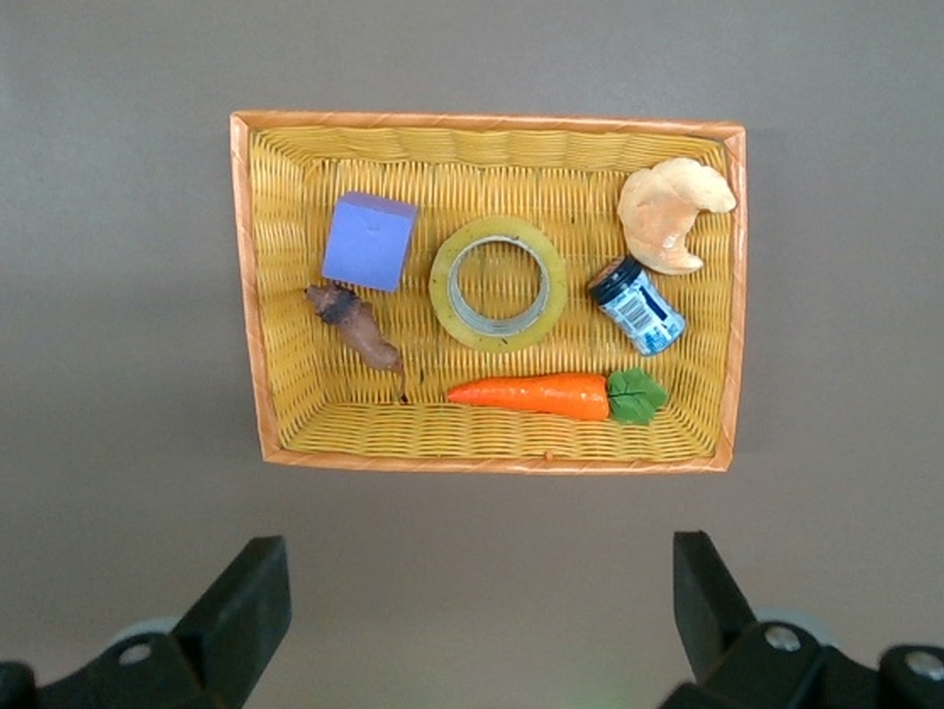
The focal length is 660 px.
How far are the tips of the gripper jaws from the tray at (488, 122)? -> Roughly 382 millimetres
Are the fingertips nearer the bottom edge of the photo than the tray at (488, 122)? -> Yes
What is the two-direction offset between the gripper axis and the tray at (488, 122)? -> 13 millimetres left, 157 millimetres up
